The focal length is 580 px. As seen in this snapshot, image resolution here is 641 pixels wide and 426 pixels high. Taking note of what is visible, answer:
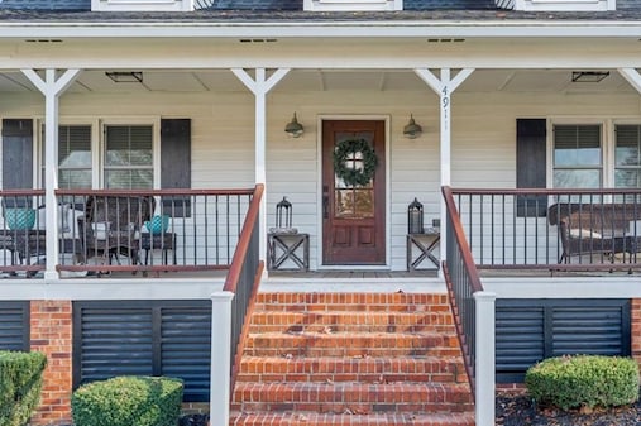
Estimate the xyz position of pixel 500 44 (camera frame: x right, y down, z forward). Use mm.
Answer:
(1913, -1792, 6033)

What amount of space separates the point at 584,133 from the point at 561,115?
1.37 ft

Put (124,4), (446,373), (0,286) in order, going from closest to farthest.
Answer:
1. (446,373)
2. (0,286)
3. (124,4)

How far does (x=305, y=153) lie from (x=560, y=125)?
11.7 feet

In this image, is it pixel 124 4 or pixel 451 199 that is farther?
pixel 124 4

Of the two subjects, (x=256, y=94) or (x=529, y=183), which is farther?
(x=529, y=183)

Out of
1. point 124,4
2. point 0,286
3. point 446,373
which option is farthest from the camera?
point 124,4

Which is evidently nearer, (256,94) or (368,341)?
(368,341)

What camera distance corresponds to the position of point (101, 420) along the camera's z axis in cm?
488

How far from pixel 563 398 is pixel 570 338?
100 centimetres

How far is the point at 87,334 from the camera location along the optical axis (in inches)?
233

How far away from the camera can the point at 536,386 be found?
510cm

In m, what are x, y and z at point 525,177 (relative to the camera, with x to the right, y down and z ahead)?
(2.80, -0.48, 7.74)

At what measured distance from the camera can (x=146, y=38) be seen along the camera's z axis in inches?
238

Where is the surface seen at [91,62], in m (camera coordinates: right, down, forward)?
(-2.42, -1.60, 6.27)

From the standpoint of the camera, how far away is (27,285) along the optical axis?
234 inches

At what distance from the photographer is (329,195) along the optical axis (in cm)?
804

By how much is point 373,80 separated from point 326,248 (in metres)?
2.36

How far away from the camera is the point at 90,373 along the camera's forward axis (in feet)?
19.3

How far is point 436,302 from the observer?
5637 mm

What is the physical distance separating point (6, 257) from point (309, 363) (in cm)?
491

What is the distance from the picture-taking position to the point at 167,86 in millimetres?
7799

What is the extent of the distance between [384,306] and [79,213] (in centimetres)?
416
